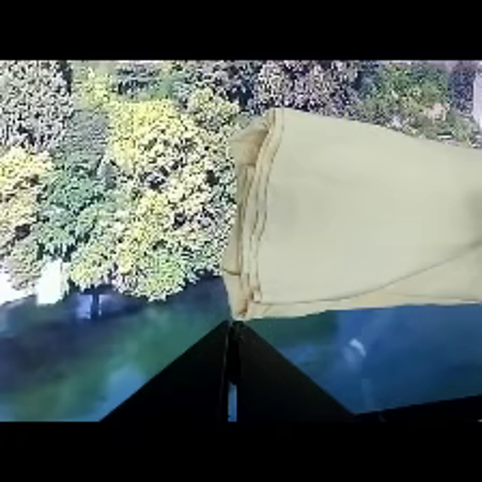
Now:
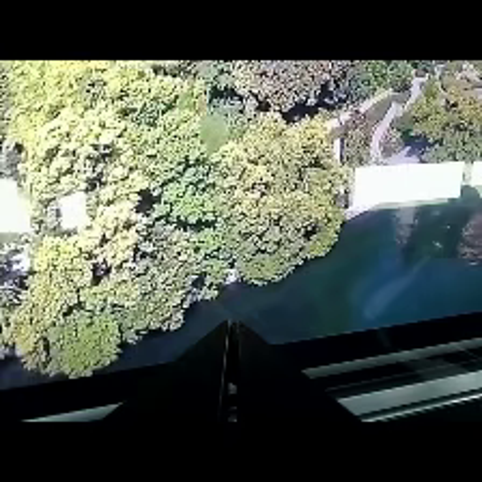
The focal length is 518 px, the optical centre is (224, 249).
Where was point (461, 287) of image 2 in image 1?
[429, 374]
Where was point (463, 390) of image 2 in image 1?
out of view
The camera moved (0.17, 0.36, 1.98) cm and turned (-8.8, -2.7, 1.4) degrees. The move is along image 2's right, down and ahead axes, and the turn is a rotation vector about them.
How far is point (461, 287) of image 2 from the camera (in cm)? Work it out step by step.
Same point in image 1: (429, 374)
Lens distortion: small
Corrected for the turn = (429, 374) rotated by (8.8, 2.7, -1.4) degrees = (454, 289)
Parallax in x = 454 - 461 = -7 px, too small to triangulate
Depth by eye ≈ 58.6 cm
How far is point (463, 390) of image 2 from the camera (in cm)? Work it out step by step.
Same point in image 1: out of view, so can't triangulate
Depth by eye ≈ 61.8 cm
